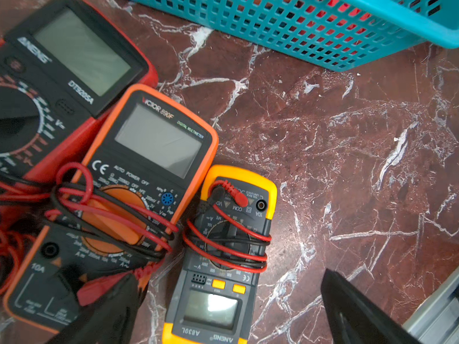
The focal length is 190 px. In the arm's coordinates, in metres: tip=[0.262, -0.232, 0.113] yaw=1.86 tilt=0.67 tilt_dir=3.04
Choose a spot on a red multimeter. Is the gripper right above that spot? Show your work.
Red multimeter: pixel (31, 103)
Going straight down, the gripper lands at: (210, 252)
Offset right in the image: about -0.127 m
Offset up in the image: about 0.100 m
Image right, in the arm's axes = (cos(yaw), sin(yaw)) = (cos(1.86), sin(1.86)) = (-0.285, 0.958)
Image up, in the arm's axes = (-sin(yaw), cos(yaw)) = (-0.958, -0.285)
Move = offset right * image right + offset up * image up = -0.127 * (-0.285, 0.958) + 0.100 * (-0.958, -0.285) = (-0.060, -0.150) m
Target = tip + move = (0.262, -0.232) + (-0.060, -0.150) = (0.202, -0.382) m
Length of the move = sqrt((-0.060)^2 + (-0.150)^2) = 0.162 m
Lined up (within 0.02 m)? 0.162 >= 0.02, so no
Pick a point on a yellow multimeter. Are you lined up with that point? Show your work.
Yellow multimeter: pixel (225, 252)
Going straight down, the gripper lands at: (210, 252)
Offset right in the image: about 0.011 m
Offset up in the image: about -0.001 m
Image right, in the arm's axes = (cos(yaw), sin(yaw)) = (cos(1.86), sin(1.86)) = (-0.285, 0.958)
Image up, in the arm's axes = (-sin(yaw), cos(yaw)) = (-0.958, -0.285)
Move = offset right * image right + offset up * image up = 0.011 * (-0.285, 0.958) + (-0.001) * (-0.958, -0.285) = (-0.002, 0.011) m
Target = tip + move = (0.262, -0.232) + (-0.002, 0.011) = (0.260, -0.221) m
Length of the move = sqrt((-0.002)^2 + 0.011^2) = 0.011 m
Lined up (within 0.02 m)? 0.011 < 0.02, so yes
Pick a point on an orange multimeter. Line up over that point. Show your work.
Orange multimeter: pixel (140, 178)
Going straight down, the gripper lands at: (210, 252)
Offset right in the image: about -0.052 m
Offset up in the image: about 0.052 m
Image right, in the arm's axes = (cos(yaw), sin(yaw)) = (cos(1.86), sin(1.86)) = (-0.285, 0.958)
Image up, in the arm's axes = (-sin(yaw), cos(yaw)) = (-0.958, -0.285)
Move = offset right * image right + offset up * image up = -0.052 * (-0.285, 0.958) + 0.052 * (-0.958, -0.285) = (-0.035, -0.065) m
Target = tip + move = (0.262, -0.232) + (-0.035, -0.065) = (0.227, -0.297) m
Length of the move = sqrt((-0.035)^2 + (-0.065)^2) = 0.074 m
Lined up to begin with (within 0.02 m)? 0.074 >= 0.02, so no
